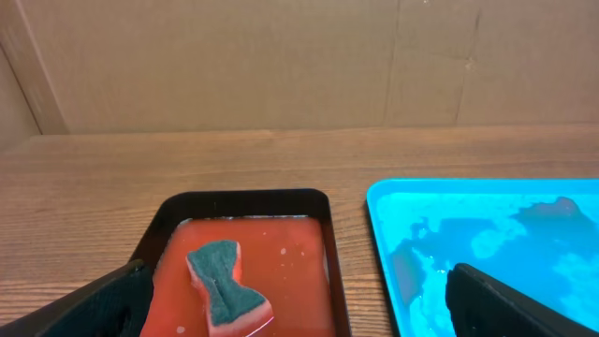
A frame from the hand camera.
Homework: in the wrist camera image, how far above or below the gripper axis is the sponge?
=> Down by 0.130 m
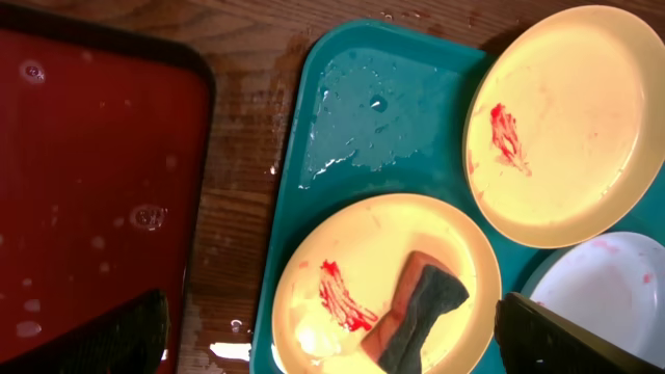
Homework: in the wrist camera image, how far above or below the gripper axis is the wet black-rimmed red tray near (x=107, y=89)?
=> Up by 0.034 m
